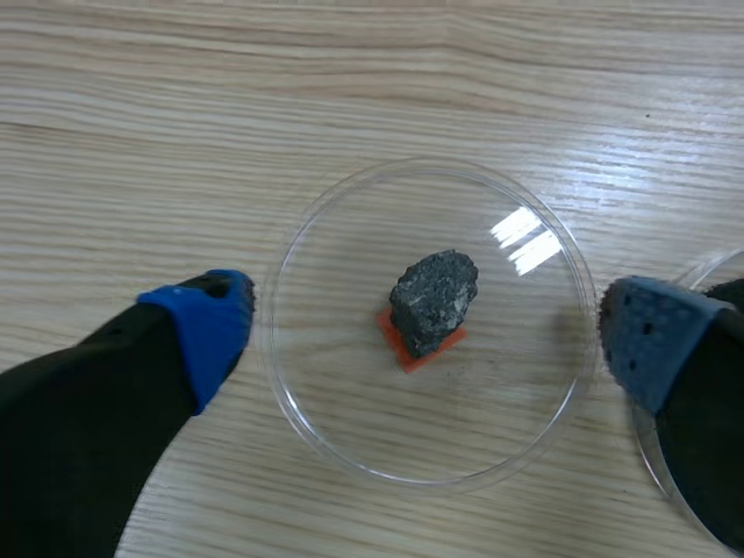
<question>closer to camera: the mineral at (433, 301) or the petri dish at (337, 384)?</question>
<answer>Looks like the mineral.</answer>
<question>To grasp the mineral at (433, 301), what opening width is needed?</question>
<answer>Something like 2.0 centimeters.</answer>
<question>Judging from the image, how far is the mineral at (433, 301) from the petri dish at (337, 384)?</question>
<answer>Looks like 4.2 centimeters.</answer>
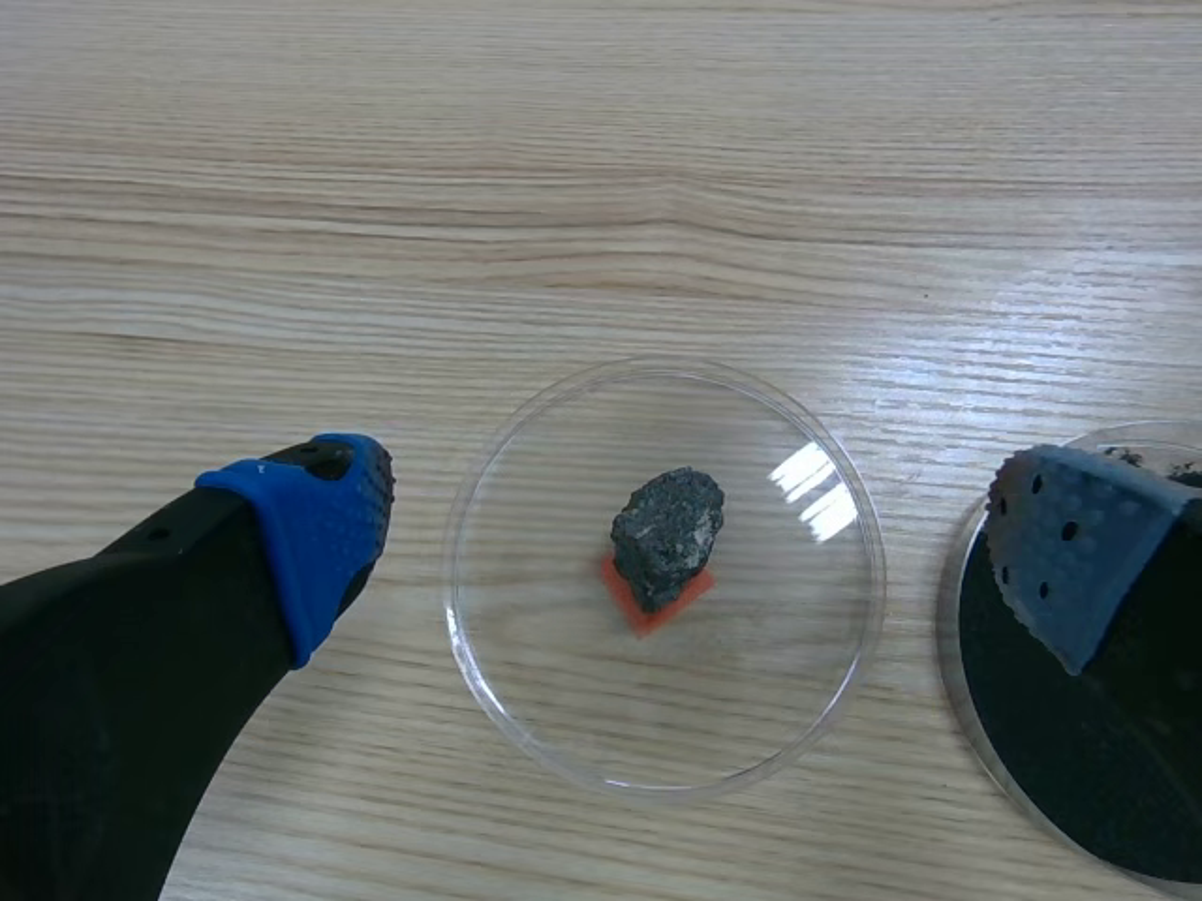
<question>To grasp the dark grey mineral at (667, 537), what opening width is needed?</question>
<answer>Something like 2.0 centimeters.</answer>
